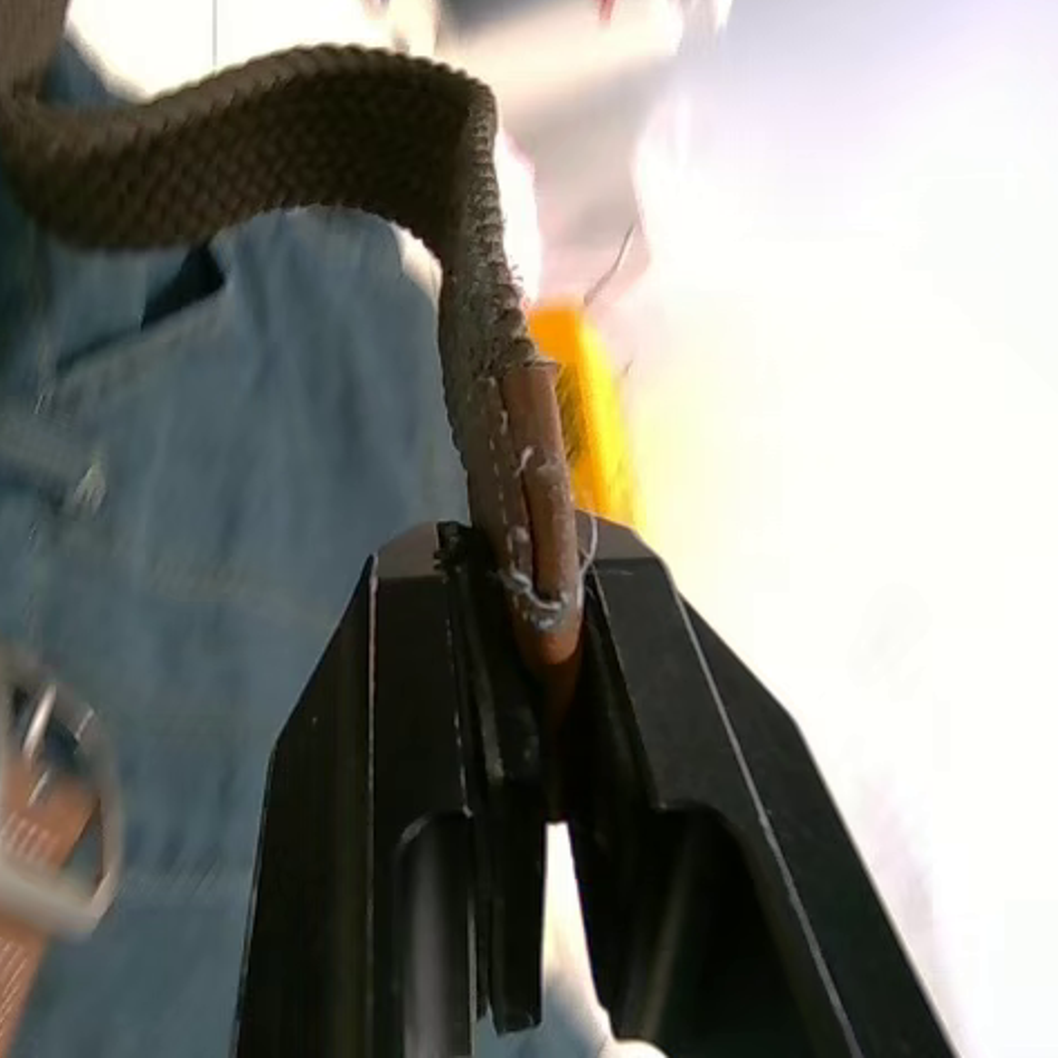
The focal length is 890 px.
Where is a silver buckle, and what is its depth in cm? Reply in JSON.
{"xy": [57, 902], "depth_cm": 15.8}
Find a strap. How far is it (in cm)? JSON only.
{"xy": [338, 128], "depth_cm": 12.4}
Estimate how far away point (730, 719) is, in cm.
6.2
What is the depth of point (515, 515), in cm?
6.7
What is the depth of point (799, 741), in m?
0.062
